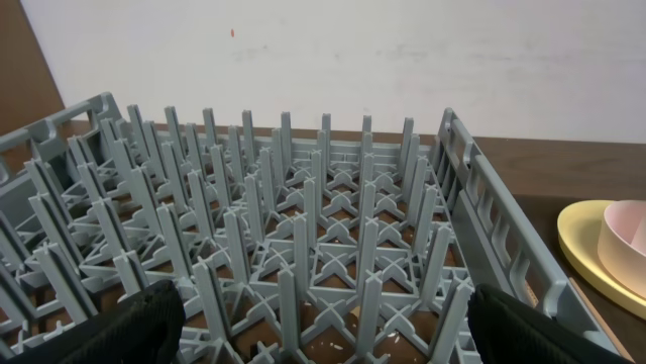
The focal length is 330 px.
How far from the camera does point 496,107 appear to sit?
58.0 cm

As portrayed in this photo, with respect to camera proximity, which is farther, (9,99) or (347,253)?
(9,99)

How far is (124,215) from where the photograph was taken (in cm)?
37.4

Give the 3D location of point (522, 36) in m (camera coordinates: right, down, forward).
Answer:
(0.314, -0.232, 0.518)

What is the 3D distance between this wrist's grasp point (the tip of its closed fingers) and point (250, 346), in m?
0.190

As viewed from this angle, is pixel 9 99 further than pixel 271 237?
Yes

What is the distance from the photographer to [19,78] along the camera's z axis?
0.542 metres

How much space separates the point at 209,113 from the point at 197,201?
0.519 feet

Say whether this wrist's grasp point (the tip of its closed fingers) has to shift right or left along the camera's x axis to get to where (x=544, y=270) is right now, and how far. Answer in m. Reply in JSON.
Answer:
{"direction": "right", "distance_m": 0.133}

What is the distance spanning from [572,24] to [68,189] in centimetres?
75.0

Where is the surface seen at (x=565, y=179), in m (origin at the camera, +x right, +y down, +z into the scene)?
(0.356, -0.005, 0.481)

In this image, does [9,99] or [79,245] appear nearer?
[79,245]

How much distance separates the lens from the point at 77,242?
12.81 inches

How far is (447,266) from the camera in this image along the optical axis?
1.045 feet

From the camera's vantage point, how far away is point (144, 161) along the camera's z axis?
440mm

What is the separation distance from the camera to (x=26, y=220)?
0.344 m

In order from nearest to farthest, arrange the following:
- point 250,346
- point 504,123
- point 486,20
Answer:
point 250,346, point 486,20, point 504,123

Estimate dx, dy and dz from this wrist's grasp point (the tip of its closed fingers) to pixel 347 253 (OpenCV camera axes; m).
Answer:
(0.022, 0.034, 0.219)

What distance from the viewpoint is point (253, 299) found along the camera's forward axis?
27.6 cm

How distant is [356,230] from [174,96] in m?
0.452

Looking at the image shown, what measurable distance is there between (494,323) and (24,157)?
0.461 metres

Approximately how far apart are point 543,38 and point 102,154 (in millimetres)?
676

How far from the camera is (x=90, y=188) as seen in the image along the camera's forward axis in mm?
321

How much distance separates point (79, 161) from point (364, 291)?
361 millimetres

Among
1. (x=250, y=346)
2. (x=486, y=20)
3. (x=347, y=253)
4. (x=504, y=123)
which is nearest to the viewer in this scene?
(x=250, y=346)

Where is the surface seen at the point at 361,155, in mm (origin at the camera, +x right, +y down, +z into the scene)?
(49, -37, 442)

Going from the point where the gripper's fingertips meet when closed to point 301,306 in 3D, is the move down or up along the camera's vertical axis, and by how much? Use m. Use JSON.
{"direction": "down", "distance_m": 0.072}
